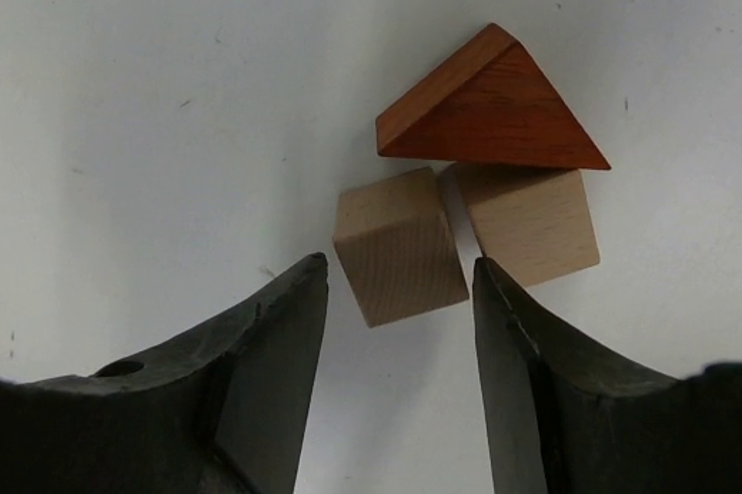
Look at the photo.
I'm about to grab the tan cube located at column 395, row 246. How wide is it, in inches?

Roughly 1.1in.

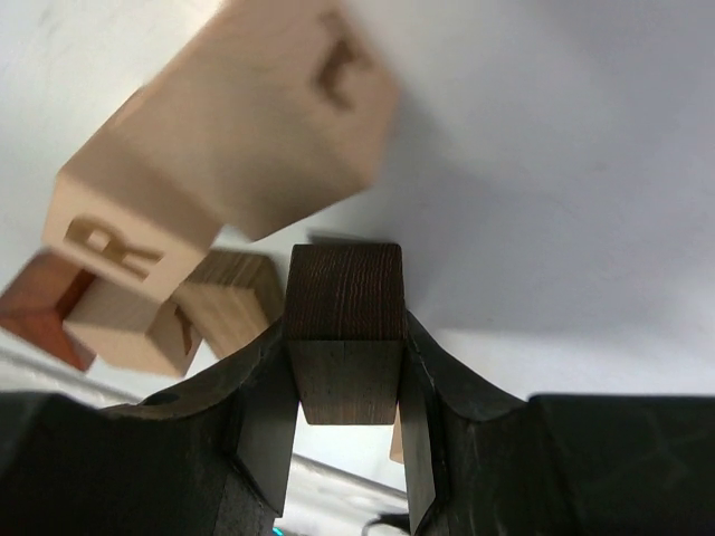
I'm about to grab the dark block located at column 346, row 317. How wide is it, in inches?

Roughly 1.1in.

